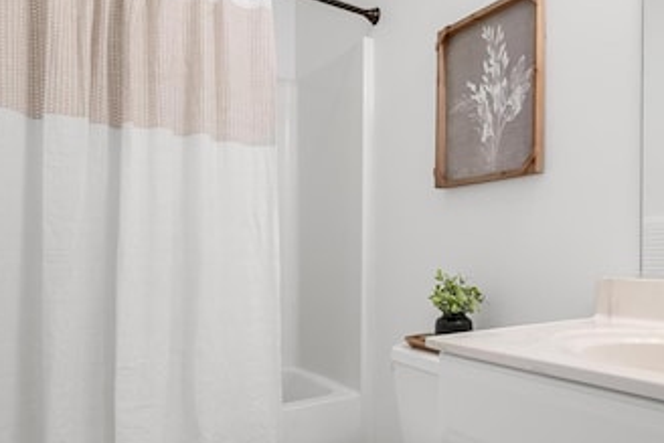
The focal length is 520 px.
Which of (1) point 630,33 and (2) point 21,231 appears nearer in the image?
(1) point 630,33

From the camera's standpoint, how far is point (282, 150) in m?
2.75

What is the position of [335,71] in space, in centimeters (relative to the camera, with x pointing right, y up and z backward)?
(4, 66, -239)

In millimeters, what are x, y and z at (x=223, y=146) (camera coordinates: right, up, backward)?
(-337, 241, -1846)

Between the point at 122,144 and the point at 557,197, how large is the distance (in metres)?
1.30

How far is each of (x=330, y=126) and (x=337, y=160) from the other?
0.18m

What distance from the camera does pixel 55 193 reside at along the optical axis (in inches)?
63.2

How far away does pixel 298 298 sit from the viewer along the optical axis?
2.68 metres

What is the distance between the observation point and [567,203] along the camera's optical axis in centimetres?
126

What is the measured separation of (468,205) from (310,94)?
1.29 m

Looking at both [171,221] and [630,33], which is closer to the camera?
[630,33]

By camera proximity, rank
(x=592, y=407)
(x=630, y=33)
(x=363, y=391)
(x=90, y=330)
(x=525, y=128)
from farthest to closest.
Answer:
1. (x=363, y=391)
2. (x=90, y=330)
3. (x=525, y=128)
4. (x=630, y=33)
5. (x=592, y=407)

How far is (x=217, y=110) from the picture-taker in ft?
6.09

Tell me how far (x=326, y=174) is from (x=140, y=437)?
1313mm

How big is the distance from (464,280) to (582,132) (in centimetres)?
57

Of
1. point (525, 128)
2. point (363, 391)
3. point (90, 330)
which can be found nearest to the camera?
point (525, 128)

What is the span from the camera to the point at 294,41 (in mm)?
2795

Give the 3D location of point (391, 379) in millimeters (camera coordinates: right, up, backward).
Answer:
(239, -606, -1918)

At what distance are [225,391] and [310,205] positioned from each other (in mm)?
1077

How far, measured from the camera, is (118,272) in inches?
65.8

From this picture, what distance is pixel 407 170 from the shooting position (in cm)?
189

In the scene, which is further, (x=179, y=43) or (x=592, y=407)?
(x=179, y=43)

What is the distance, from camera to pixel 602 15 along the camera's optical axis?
3.94 feet
